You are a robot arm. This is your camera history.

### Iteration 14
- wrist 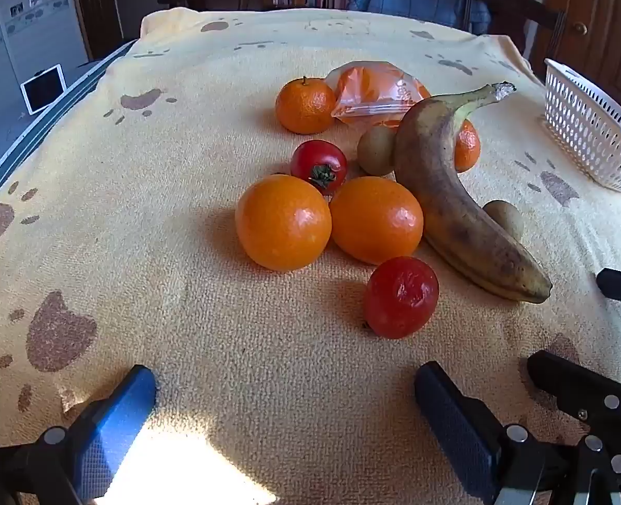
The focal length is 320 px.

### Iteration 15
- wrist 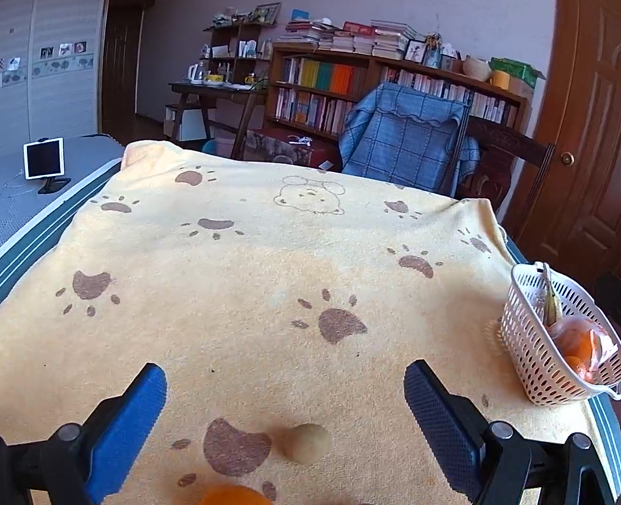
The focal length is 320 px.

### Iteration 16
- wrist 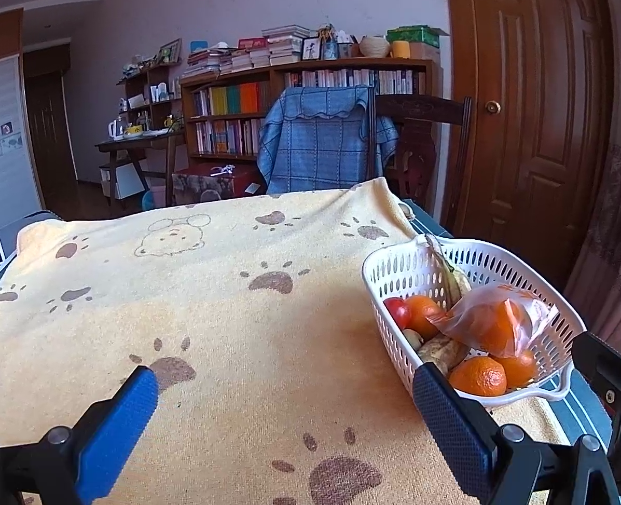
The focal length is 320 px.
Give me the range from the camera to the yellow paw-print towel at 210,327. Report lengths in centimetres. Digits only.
27.6
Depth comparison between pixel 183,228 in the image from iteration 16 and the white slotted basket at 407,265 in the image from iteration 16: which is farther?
pixel 183,228 in the image from iteration 16
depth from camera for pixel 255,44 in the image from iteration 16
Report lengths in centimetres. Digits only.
146.1
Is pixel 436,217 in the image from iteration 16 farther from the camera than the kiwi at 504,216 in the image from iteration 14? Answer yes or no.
yes
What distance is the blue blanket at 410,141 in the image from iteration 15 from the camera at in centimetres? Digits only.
132.4
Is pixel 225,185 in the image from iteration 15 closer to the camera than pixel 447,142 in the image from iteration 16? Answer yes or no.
yes
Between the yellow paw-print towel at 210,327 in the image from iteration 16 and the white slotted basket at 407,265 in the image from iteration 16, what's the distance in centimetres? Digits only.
18.7
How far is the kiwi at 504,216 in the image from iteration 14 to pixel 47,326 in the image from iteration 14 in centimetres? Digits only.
22.5
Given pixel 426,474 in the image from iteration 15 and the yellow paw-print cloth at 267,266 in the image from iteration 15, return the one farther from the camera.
yellow paw-print cloth at 267,266 in the image from iteration 15
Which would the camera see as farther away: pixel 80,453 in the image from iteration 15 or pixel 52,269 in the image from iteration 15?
pixel 52,269 in the image from iteration 15
